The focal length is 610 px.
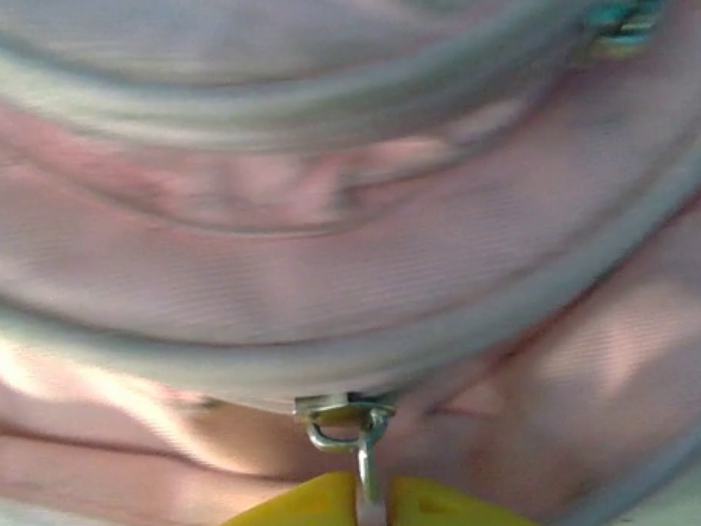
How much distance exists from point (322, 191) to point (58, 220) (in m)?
0.042

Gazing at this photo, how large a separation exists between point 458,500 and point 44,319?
0.217 feet

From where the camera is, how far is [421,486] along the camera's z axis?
0.083 metres

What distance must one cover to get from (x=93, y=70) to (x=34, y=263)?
3.1 centimetres

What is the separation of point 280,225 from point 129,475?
0.179 feet

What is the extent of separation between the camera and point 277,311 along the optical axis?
9.4 centimetres

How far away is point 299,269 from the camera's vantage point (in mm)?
96

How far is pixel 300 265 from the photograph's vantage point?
0.316ft

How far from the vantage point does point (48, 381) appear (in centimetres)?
10.7

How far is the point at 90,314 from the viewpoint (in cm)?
9.3

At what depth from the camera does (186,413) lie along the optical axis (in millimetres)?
104

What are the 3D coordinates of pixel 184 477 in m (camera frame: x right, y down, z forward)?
(-0.030, 0.039, 0.111)

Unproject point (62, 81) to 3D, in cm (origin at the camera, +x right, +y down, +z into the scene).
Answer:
(-4.4, -2.8, 9.4)

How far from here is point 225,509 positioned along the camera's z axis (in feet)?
0.356

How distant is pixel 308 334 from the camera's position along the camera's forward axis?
0.303ft

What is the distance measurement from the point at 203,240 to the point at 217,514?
0.050 meters

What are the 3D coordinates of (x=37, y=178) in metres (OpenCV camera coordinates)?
(-0.050, -0.013, 0.099)
